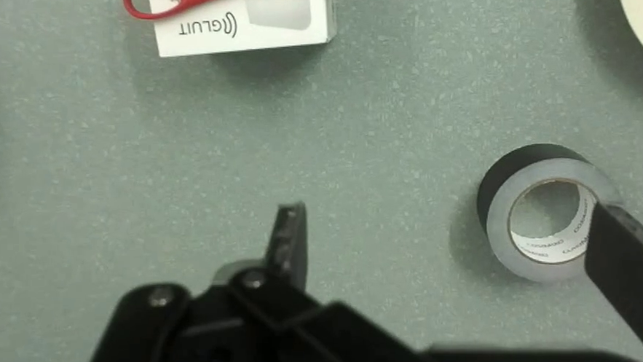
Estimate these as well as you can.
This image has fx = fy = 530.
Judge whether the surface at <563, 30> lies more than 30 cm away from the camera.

Yes.

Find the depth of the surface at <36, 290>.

~61.2 cm.

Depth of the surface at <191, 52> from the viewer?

~41.4 cm.

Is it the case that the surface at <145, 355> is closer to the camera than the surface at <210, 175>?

Yes.

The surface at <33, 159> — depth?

~56.1 cm.

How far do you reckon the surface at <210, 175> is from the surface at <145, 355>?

~45.9 cm.

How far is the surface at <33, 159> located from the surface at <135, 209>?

~11.4 cm.

